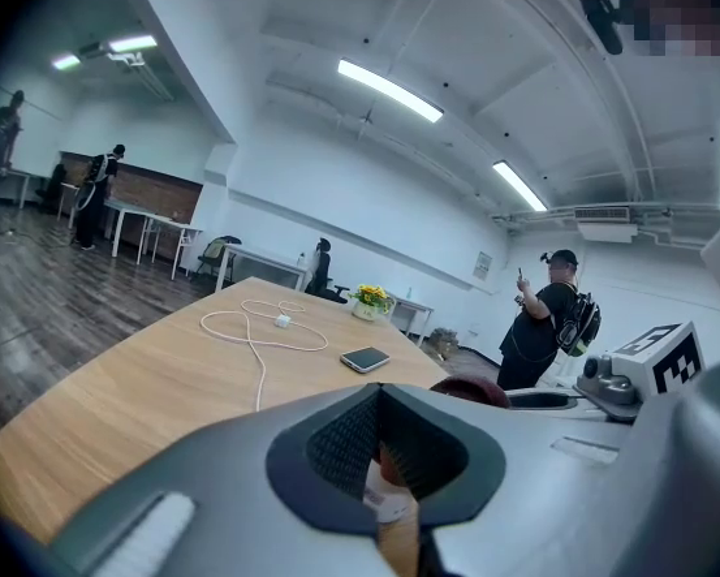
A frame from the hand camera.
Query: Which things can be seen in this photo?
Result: There is a table with a phone, a white cable and a pot of yellow flowers, with people, desks, chairs and ceiling lights beyond it.
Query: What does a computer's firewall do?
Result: Filters network traffic
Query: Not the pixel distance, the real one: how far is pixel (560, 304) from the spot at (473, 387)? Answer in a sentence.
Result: From pixel (560, 304) to the spot at (473, 387) it is 148 centimeters.
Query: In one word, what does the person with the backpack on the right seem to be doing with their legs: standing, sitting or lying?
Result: Standing
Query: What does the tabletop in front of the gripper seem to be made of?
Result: It seems to be made of light brown wood or a wood-look laminate.
